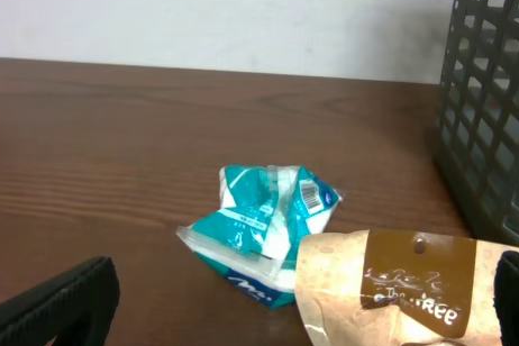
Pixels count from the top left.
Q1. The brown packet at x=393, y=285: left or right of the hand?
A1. In the photo, the brown packet at x=393, y=285 is found to the right of the gripper.

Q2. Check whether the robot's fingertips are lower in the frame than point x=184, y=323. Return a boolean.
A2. False.

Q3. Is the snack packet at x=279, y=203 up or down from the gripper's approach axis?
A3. In gripper coordinates, pointing straight at the snack packet at x=279, y=203 requires the gripper to move down.

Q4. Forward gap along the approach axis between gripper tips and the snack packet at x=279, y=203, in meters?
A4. The approach-axis offset between the TCP and the snack packet at x=279, y=203 is 0.153 m.

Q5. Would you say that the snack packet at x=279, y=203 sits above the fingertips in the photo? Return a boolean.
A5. True.

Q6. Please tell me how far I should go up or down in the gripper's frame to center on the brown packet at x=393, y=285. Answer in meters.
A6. The up/down offset of the brown packet at x=393, y=285 from the tool axis, in the gripper's frame, is 0.105 m down.

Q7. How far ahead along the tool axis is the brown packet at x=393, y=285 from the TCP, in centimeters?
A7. Measured along the approach axis, the fingertips are short of the brown packet at x=393, y=285 by 9.7 cm.

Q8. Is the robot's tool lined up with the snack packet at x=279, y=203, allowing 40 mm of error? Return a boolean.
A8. false

